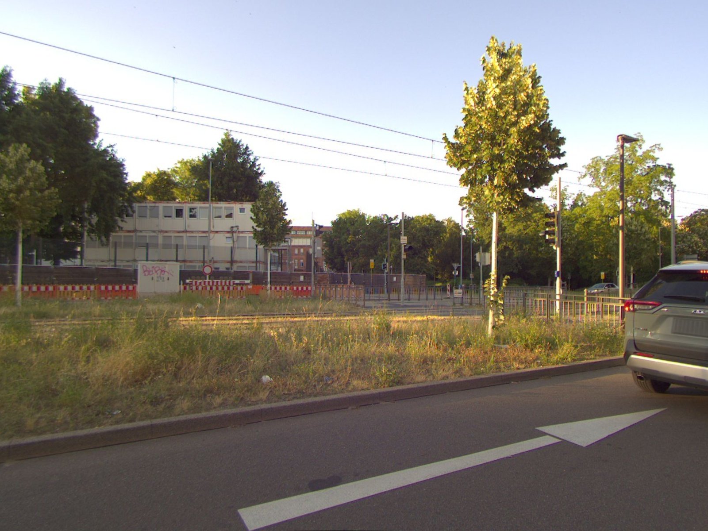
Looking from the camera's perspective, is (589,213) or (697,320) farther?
(589,213)

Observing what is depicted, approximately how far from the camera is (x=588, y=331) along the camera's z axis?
8654mm

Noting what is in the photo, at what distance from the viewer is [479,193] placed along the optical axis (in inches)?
372

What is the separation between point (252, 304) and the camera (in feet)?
57.3

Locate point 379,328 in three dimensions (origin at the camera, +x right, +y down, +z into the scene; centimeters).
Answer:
(54, 133, 952)

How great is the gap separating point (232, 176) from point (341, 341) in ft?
173

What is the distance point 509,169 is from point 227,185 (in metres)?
46.2

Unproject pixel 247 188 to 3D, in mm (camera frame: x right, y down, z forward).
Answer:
(-13108, -9039, 53104)

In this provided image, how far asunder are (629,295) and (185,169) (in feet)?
227

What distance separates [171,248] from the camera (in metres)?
42.3

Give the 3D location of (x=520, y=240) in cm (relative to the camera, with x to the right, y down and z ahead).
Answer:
(2371, -336, 6302)

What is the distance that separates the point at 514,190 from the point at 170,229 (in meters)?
39.4

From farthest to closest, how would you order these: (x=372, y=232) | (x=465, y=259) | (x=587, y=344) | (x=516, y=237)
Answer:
(x=465, y=259) > (x=372, y=232) > (x=516, y=237) > (x=587, y=344)

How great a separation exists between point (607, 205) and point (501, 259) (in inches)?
625

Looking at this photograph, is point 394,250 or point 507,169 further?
point 394,250

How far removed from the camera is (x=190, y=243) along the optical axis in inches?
1673

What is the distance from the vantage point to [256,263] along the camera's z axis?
4278 cm

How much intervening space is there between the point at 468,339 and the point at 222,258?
37596mm

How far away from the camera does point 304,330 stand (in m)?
7.90

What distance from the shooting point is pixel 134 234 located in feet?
138

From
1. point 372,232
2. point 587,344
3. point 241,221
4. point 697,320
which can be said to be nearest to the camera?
point 697,320

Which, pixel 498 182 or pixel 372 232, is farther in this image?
pixel 372 232

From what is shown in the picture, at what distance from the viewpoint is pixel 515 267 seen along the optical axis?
7110cm
